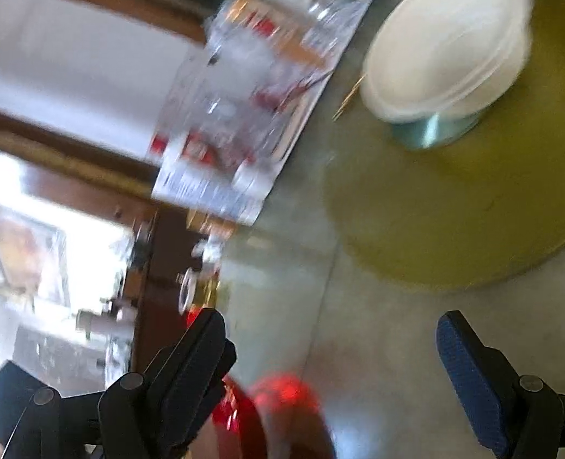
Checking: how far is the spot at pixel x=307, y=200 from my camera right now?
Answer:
16.4 in.
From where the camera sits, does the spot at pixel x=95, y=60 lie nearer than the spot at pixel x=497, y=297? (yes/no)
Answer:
No.
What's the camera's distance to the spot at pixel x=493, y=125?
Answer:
7.3 in.
